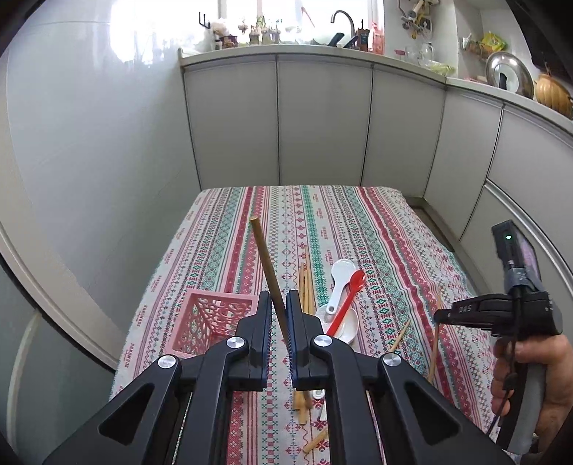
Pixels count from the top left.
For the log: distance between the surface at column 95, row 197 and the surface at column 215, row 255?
338 millimeters.

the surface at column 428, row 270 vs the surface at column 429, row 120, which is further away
The surface at column 429, row 120.

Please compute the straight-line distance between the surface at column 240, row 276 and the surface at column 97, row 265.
367 millimeters.

